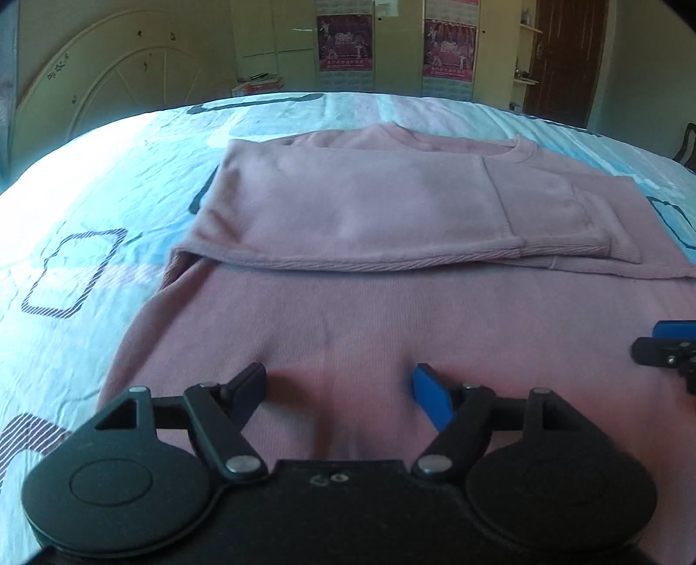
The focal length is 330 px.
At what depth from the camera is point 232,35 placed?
1.69 m

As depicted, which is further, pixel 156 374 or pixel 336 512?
pixel 156 374

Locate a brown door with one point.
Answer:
[566,57]

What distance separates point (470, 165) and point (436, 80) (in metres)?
2.32

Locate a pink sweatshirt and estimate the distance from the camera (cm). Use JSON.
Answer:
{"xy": [370, 209], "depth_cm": 23.8}

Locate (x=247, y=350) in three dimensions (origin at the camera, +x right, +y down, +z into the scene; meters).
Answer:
(-0.049, 0.029, 0.165)

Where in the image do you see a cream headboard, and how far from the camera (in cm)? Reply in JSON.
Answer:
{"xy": [109, 87], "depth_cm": 76.1}

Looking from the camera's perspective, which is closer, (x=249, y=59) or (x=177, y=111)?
(x=177, y=111)

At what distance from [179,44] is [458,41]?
186.0 cm

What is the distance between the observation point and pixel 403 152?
11.71 inches

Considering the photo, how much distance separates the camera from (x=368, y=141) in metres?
0.33

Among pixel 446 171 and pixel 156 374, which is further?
pixel 446 171

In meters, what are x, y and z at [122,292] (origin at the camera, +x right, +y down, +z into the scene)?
(-0.159, -0.002, 0.197)

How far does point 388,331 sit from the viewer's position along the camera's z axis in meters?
0.17

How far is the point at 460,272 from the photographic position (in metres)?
0.20

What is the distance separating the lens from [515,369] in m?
0.15

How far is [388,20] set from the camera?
5.376 feet

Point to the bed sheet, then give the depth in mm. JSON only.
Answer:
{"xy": [87, 217], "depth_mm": 273}

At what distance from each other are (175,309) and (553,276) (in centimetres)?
25.1

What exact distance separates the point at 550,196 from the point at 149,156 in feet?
1.57

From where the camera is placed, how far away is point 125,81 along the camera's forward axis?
2.737 feet
